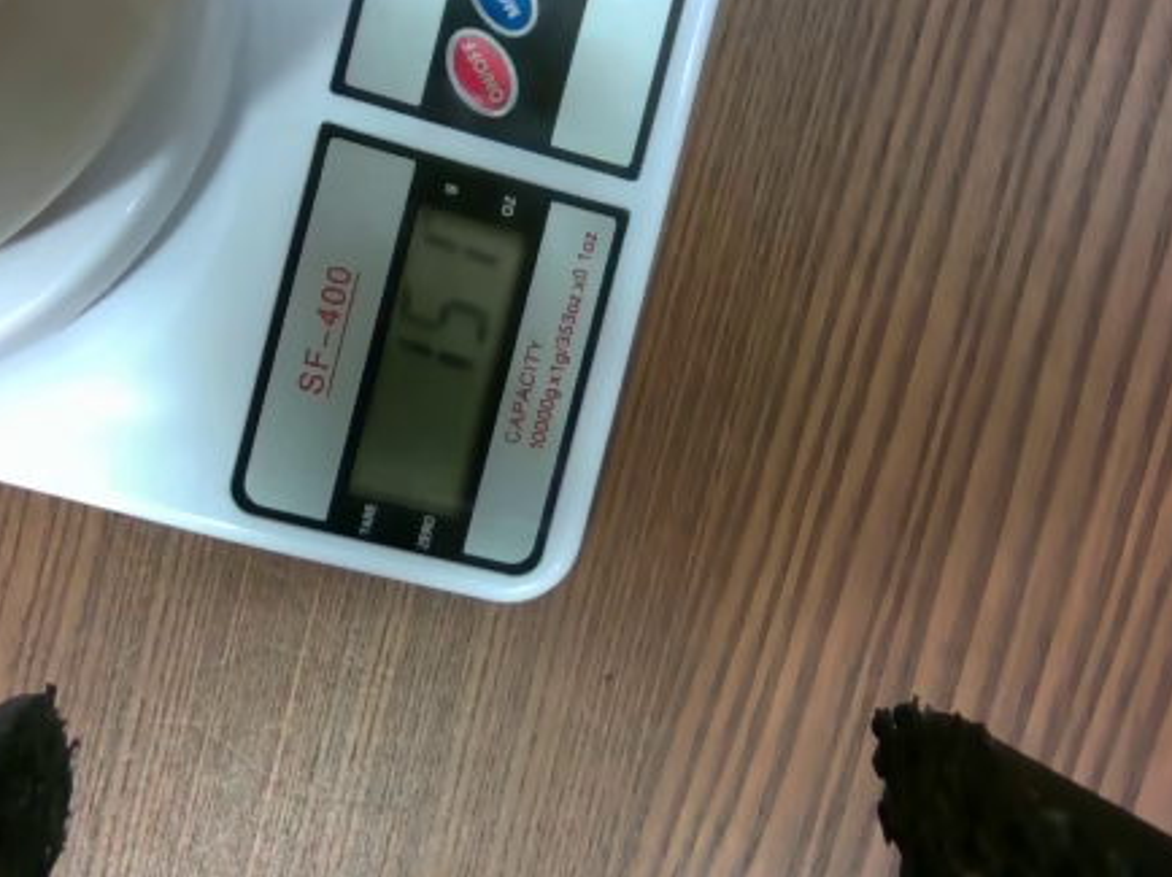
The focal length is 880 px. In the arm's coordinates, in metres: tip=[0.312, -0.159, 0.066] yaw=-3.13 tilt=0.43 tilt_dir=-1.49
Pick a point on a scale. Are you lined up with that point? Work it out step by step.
Scale: pixel (438, 357)
Where the gripper would land: (503, 599)
Offset right in the picture ≈ -0.011 m
Offset up in the picture ≈ 0.046 m
Picture right, in the arm's axes = (cos(yaw), sin(yaw)) = (cos(-3.13), sin(-3.13)) = (-1.000, -0.012)
Picture up, in the arm's axes = (-sin(yaw), cos(yaw)) = (0.012, -1.000)
Move = offset right * picture right + offset up * picture up = -0.011 * (-1.000, -0.012) + 0.046 * (0.012, -1.000) = (0.012, -0.046) m
Goal = tip + move = (0.312, -0.159) + (0.012, -0.046) = (0.324, -0.205) m
Length of the move = sqrt(0.012^2 + (-0.046)^2) = 0.048 m
Lined up (within 0.02 m)? 0.048 >= 0.02, so no
